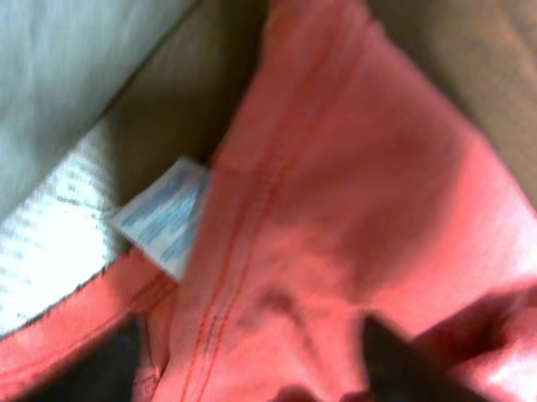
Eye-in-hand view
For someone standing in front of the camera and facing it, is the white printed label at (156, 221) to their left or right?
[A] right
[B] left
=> A
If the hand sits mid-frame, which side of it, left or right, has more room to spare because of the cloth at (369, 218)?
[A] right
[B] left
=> B
